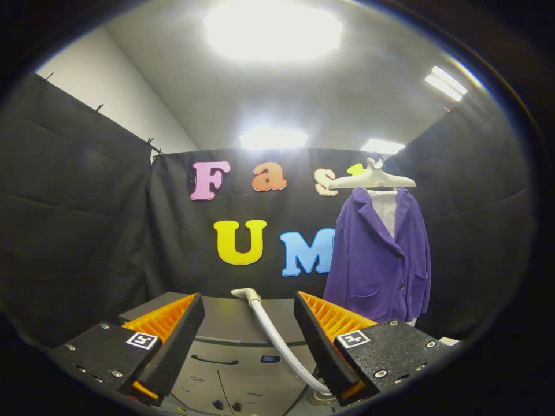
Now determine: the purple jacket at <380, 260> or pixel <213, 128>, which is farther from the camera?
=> pixel <213, 128>
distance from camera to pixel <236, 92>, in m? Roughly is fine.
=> 1.76 meters
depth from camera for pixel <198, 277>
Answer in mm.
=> 933 millimeters
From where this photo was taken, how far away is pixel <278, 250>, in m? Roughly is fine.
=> 1.08 meters
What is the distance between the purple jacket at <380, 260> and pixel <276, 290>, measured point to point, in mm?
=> 675 millimeters
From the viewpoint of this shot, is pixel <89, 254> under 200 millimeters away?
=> no
